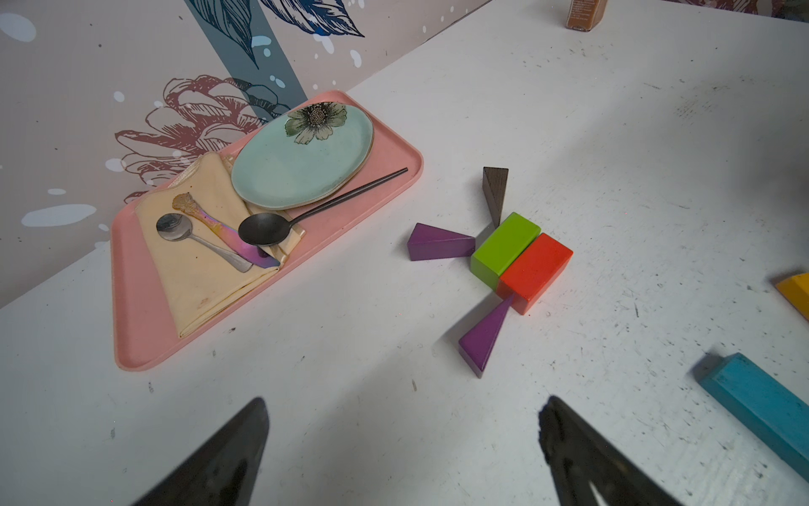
What do the fingertips have to move, sideways, up/down and forward/back, to reach the teal plate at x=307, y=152?
=> Left 0.135 metres; up 0.019 metres; forward 0.356 metres.
Measure the gap from the fingertips to the pink tray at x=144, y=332.
=> 0.342 metres.
How far forward must the end effector still travel before its fingertips draw level with the green brick?
=> 0.168 metres.
Lateral offset direction of the green brick relative to the TCP: left or right?
=> Right.
